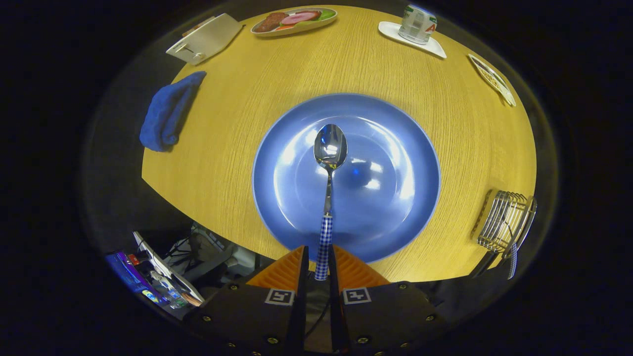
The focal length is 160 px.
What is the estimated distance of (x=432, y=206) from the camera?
0.141m

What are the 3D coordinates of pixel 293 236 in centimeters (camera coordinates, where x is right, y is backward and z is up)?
(-3.0, -17.5, -6.8)

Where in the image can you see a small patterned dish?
(491, 78)

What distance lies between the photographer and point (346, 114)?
0.167m

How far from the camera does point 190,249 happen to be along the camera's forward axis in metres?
0.673

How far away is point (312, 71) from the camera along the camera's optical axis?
176mm

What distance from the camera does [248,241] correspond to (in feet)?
0.692

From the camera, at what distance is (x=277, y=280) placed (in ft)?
0.275

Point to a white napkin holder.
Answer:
(205,37)

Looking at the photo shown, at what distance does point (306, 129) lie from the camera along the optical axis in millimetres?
174

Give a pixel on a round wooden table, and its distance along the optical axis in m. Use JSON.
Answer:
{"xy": [232, 148], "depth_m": 0.201}

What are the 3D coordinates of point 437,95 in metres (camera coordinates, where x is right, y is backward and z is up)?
(0.172, -0.153, 0.149)

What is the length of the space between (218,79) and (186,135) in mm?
137

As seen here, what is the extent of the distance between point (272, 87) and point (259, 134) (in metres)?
0.084

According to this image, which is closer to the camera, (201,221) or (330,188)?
(330,188)

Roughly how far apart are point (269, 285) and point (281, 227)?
0.097m

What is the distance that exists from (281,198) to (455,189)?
22.9 centimetres

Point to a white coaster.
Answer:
(432, 47)

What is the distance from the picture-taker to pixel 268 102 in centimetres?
18.8

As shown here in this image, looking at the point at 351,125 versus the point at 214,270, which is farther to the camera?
the point at 214,270

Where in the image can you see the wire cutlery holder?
[499,222]

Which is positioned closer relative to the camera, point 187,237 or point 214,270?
point 214,270

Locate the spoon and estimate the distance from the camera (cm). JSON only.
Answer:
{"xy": [329, 162], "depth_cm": 16.8}
